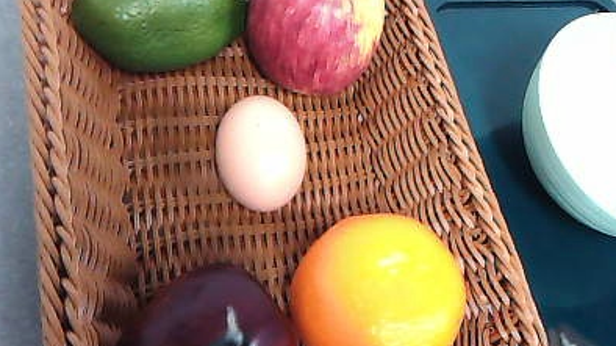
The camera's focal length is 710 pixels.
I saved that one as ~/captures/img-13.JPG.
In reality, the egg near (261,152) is 4.3 cm wide.
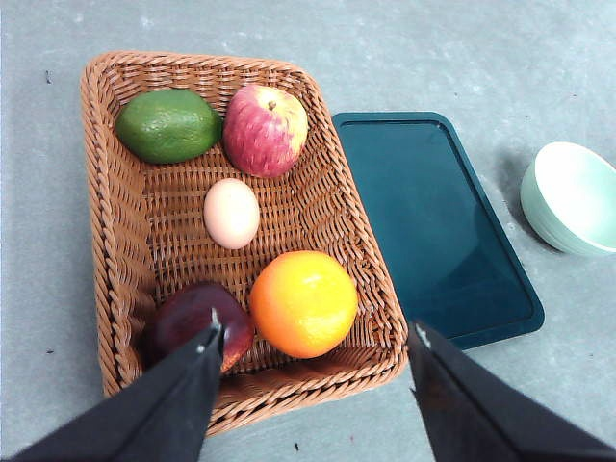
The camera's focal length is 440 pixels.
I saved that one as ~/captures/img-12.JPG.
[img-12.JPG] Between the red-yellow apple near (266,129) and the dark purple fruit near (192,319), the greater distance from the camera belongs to the red-yellow apple.
